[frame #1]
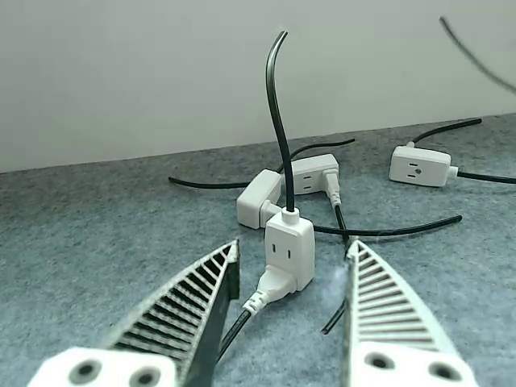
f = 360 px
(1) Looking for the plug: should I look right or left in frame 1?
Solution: right
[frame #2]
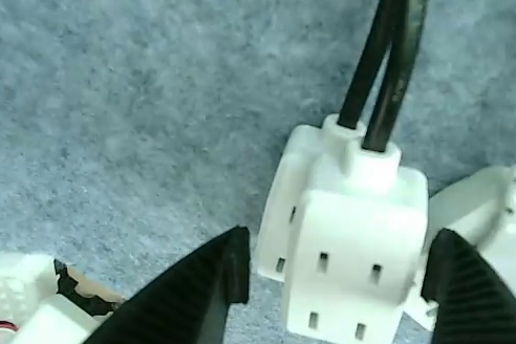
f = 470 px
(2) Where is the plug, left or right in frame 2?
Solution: right
